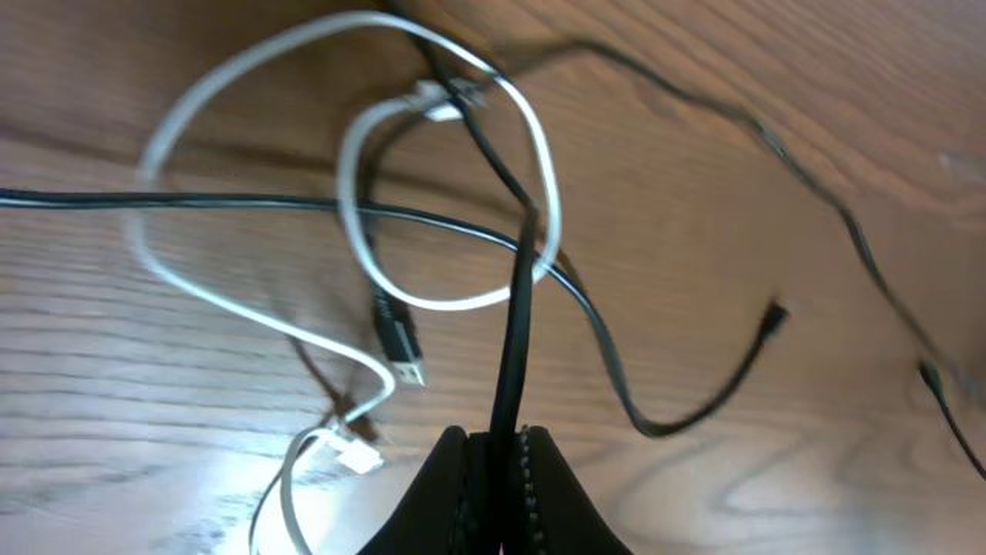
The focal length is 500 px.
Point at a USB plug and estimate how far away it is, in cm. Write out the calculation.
Location: (404, 353)
Edges: (382, 293), (413, 385)
Size in the image = sqrt((413 - 382)**2 + (385 - 293)**2) = 97 px
True size ~ 4.4 cm
Depth = focal length * true size / size in the image = 500 * 4.4 / 97 = 22.7 cm
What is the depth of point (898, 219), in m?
0.381
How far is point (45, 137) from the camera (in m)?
0.153
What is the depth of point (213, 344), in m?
0.183
